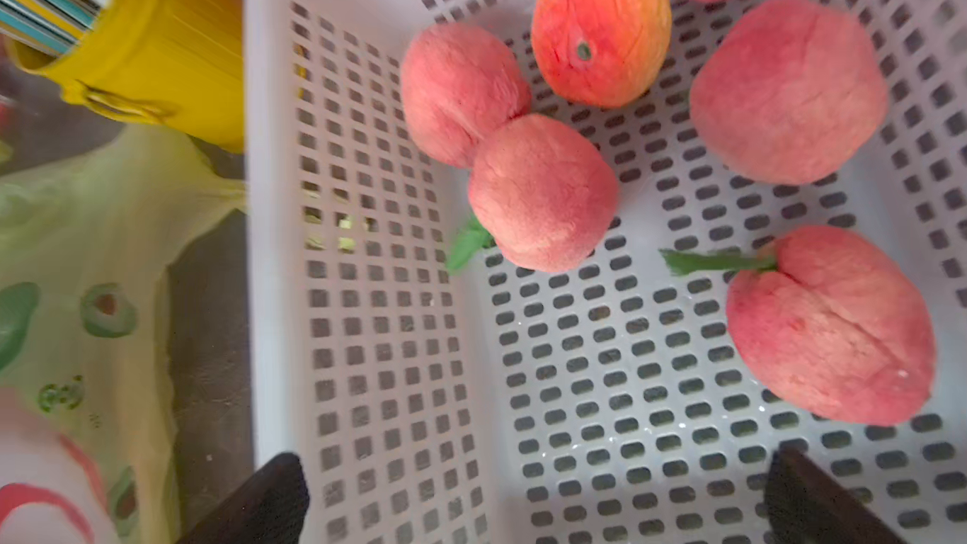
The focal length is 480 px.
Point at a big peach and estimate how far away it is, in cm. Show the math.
Pixel: (604, 15)
Endpoints: (534, 10), (668, 38)
Span in pixels = √((668 - 534)² + (38 - 10)²) = 137 px
Actual span ≈ 6.1 cm
Distance from the camera = focal length × actual span / span in pixels = 480 × 6.1 / 137 = 21.4 cm
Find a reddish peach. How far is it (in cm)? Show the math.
Pixel: (462, 92)
Endpoints: (410, 132), (503, 44)
Span in pixels = √((503 - 410)² + (132 - 44)²) = 128 px
Actual span ≈ 6.0 cm
Distance from the camera = focal length × actual span / span in pixels = 480 × 6.0 / 128 = 22.5 cm
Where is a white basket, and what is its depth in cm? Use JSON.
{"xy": [533, 428], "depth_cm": 23.0}
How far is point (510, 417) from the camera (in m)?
0.233
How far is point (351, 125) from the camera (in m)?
0.222
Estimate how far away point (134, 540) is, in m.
0.258
